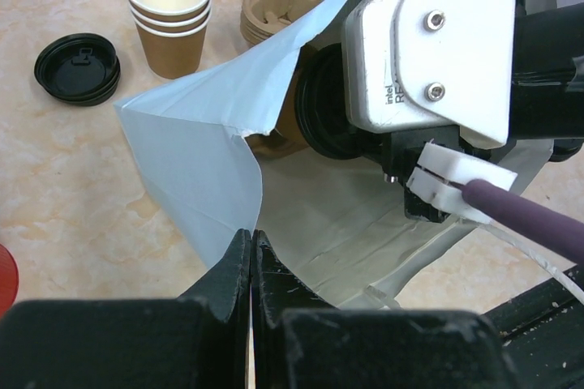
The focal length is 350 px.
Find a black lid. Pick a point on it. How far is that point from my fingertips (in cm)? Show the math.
Where the fingertips would meet: pixel (251, 240), depth ≈ 14.9 cm
Black lid: pixel (77, 70), depth ≈ 41.2 cm
Forward = object depth − fingertip depth = 41.2 − 14.9 = 26.3 cm
Right of the fingertips ≈ -20.6 cm
Down from the fingertips ≈ -16.6 cm
Straight-line distance = √(forward² + right² + down²) = √(26.3² + (-20.6)² + (-16.6)²) = 37.3 cm
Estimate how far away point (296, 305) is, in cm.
7.5
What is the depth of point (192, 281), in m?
0.36
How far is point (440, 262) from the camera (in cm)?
40.5
